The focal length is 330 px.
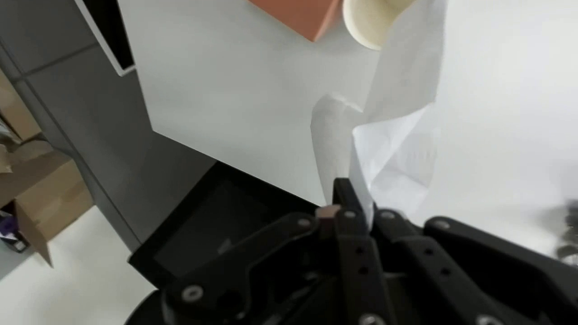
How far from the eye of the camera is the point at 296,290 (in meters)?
0.119

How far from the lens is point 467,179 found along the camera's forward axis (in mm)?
546

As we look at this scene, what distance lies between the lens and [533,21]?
37.6cm

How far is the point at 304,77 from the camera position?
56.9cm

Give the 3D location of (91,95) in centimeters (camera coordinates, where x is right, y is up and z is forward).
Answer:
(-74.1, 25.8, 123.6)

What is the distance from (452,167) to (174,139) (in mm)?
663

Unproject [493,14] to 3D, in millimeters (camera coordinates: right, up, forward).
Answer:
(239, 176, 389)

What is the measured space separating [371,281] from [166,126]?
851 millimetres

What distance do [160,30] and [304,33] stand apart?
0.362 m

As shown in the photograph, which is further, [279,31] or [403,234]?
[279,31]

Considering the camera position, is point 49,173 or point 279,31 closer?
point 279,31

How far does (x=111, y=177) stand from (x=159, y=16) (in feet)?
3.044

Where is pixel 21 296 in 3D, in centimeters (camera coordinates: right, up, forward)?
(-99.9, -49.4, 123.4)

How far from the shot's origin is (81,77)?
1.196 m

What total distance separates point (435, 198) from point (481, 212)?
2.99 inches

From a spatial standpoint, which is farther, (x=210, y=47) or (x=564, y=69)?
(x=210, y=47)

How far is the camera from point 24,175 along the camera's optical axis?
1078mm

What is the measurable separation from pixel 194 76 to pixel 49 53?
2.424 feet

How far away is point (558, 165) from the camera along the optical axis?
0.462 meters

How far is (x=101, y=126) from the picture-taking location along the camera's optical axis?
1289 mm

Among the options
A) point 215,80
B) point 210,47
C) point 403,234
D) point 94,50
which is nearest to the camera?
point 403,234

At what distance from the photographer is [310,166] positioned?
70.4 cm

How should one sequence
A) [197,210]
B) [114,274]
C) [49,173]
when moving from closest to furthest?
1. [197,210]
2. [49,173]
3. [114,274]
